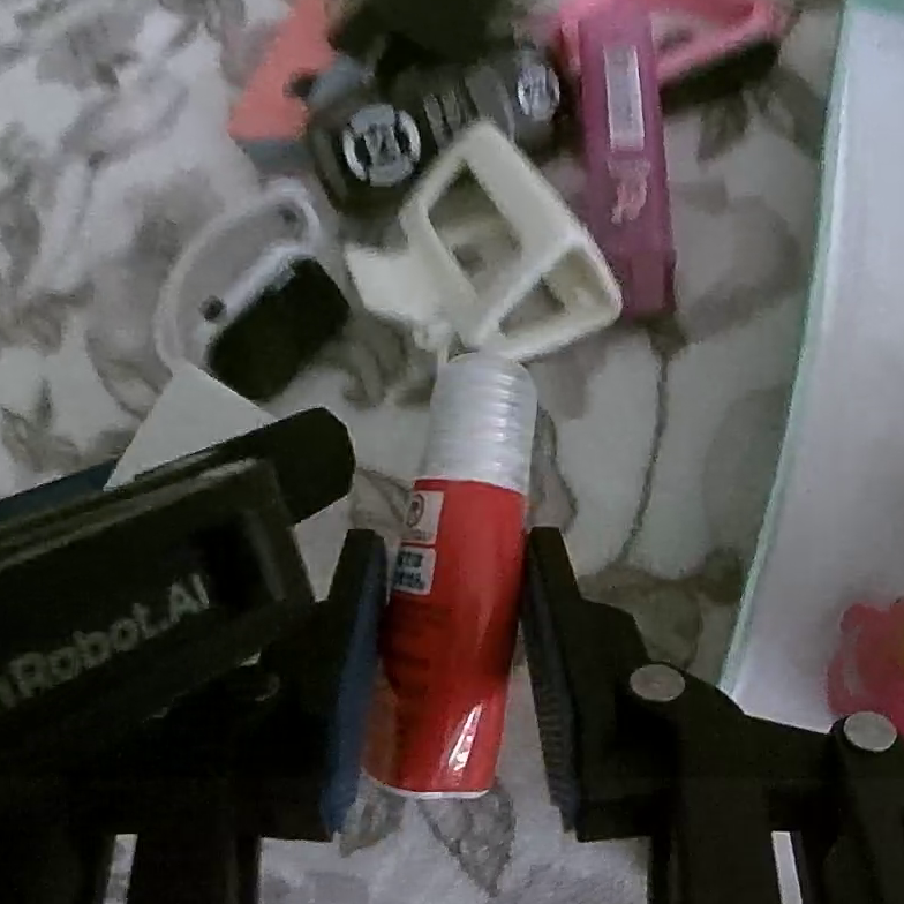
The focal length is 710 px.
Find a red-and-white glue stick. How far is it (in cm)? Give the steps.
Location: (452, 610)
Edges: (393, 567), (520, 583)
Span in pixels = √((520 − 393)² + (583 − 567)²) = 128 px
Physical span ≈ 2.0 cm
Distance = focal length × physical span ÷ span in pixels = 710 × 2.0 ÷ 128 = 11.1 cm
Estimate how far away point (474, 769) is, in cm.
10.3
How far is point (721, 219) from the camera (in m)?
0.169
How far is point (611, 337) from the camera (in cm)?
16.8
